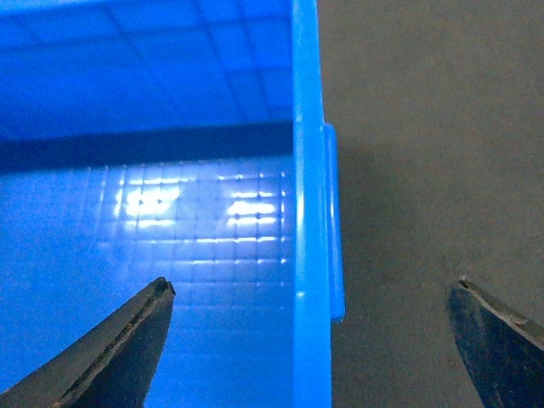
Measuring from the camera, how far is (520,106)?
13.49 inches

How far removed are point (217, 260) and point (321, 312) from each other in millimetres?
191

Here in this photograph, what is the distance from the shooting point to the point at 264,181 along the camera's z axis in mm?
330

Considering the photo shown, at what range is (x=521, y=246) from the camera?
294mm

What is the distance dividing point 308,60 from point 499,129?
0.847ft

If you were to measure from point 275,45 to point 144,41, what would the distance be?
0.324 feet

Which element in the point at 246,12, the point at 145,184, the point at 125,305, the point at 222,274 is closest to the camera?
the point at 125,305

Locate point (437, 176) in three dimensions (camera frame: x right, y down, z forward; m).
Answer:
(0.153, -0.033, 0.326)

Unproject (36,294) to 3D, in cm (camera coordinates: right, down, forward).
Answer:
(-23.5, 8.1, 32.8)

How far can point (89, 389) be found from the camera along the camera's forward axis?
0.06 meters

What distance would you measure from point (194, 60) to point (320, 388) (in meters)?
0.25

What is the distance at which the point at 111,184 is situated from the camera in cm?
35.6

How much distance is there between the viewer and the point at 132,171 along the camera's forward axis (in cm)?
35.7

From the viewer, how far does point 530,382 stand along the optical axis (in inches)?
2.84

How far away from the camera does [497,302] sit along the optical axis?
0.280 feet

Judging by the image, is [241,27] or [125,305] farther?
[241,27]

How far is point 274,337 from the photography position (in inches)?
11.09

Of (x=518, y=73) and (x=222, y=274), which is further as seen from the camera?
(x=518, y=73)

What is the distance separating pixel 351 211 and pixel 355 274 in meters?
0.06

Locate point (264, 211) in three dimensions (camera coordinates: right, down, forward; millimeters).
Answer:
(-13, 0, 320)

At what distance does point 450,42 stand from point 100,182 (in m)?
0.42

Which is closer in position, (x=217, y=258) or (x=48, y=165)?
(x=217, y=258)

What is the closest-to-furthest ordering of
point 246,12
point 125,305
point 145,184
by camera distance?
point 125,305 → point 246,12 → point 145,184
